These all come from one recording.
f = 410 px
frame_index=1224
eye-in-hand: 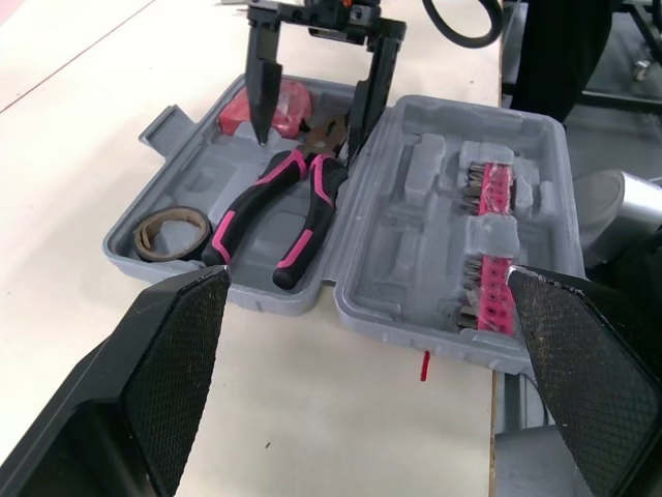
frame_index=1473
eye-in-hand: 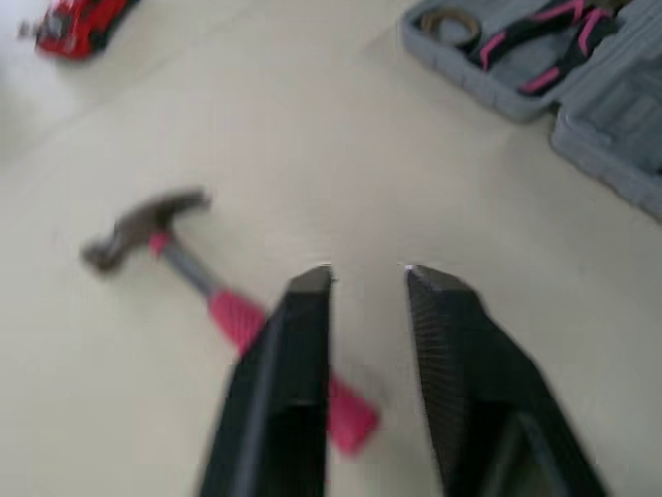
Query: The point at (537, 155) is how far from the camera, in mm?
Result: ~248 millimetres.
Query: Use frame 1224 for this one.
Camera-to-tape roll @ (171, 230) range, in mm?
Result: ~237 millimetres.
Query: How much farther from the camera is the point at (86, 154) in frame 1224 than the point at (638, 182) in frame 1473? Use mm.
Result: 73 millimetres.
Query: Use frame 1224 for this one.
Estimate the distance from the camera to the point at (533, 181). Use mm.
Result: ~266 millimetres.
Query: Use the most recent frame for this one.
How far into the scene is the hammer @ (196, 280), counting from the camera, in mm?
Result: ~214 millimetres.
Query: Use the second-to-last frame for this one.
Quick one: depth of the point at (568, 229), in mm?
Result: ~227 millimetres.
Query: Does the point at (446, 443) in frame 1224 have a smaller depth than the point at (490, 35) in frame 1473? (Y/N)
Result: Y.
